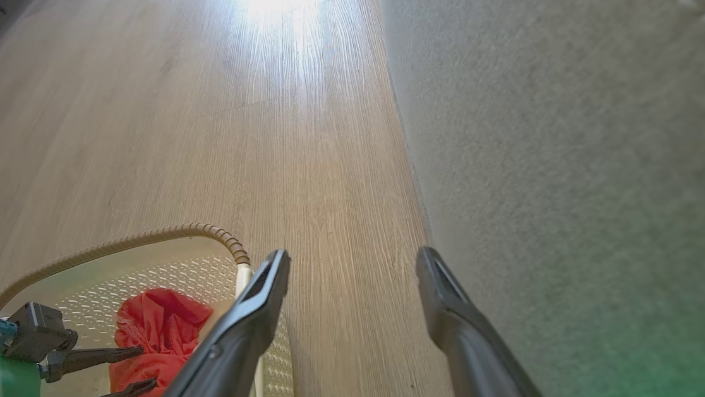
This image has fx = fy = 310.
Operator: Please determine how far apart the point at 170,144 and the point at 150,310 are. Answer in mm. Tell me briefly.
Robot: Roughly 359 mm in a straight line.
Operator: Of the point at 35,58 and the point at 114,204, which sits deeper in the scene? Answer in a sentence.
Robot: The point at 35,58 is the farther one.
Operator: Quick one: the point at 16,160 or the point at 170,144, which is farther out from the camera? Answer in a sentence.
Robot: My answer is the point at 16,160.
Operator: Along the viewing direction, how far away is the point at 150,310 (mm)? Answer in a sentence.
Robot: That's 335 mm.
Operator: From this vantage point, how far off is the point at 364,253 (mm)? Answer in a sentence.
Robot: That's 407 mm.
Operator: Judging from the image, how far is the point at 101,91 from the point at 35,58 (mm)? Tell me briefly.
Robot: About 489 mm.
